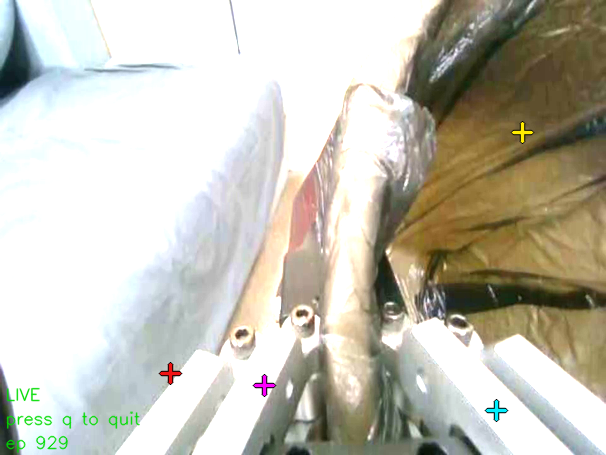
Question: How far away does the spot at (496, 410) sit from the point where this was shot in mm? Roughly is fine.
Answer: 68

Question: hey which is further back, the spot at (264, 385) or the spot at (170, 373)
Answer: spot at (170, 373)

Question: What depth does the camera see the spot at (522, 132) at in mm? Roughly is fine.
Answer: 183

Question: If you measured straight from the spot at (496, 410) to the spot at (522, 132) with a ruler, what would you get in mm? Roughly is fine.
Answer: 163

